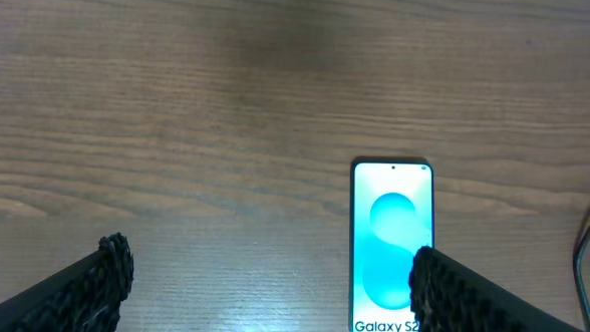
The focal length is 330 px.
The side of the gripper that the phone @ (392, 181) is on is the right.
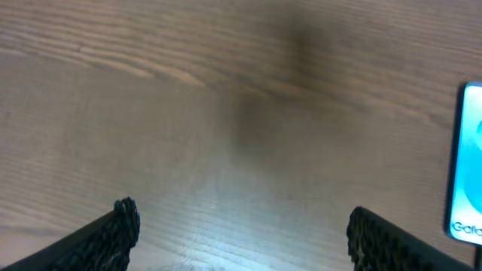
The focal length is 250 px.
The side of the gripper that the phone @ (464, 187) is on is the right.
